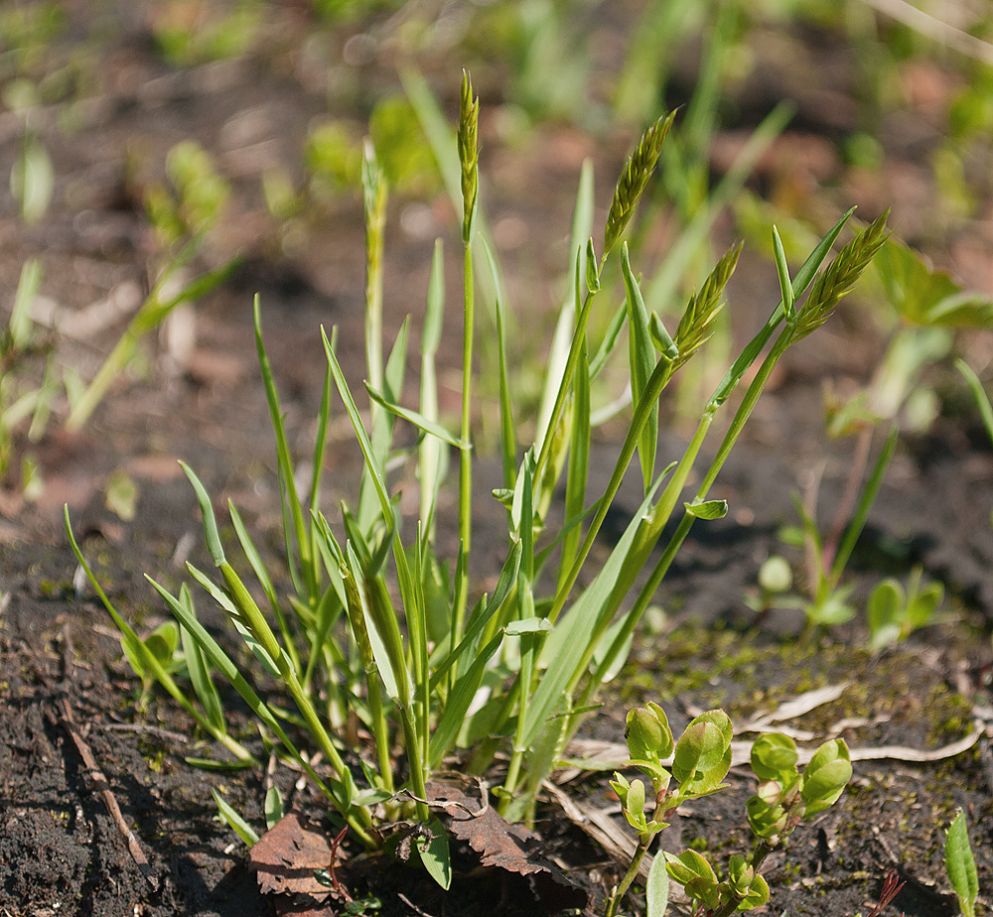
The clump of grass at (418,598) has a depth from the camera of 7.8 inches.
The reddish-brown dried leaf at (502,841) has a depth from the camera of 8.0 inches.
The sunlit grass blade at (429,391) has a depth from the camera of 9.1 inches.
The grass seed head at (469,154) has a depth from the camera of 7.0 inches.
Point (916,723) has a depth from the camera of 9.7 inches.
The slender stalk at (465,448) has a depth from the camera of 7.9 inches.
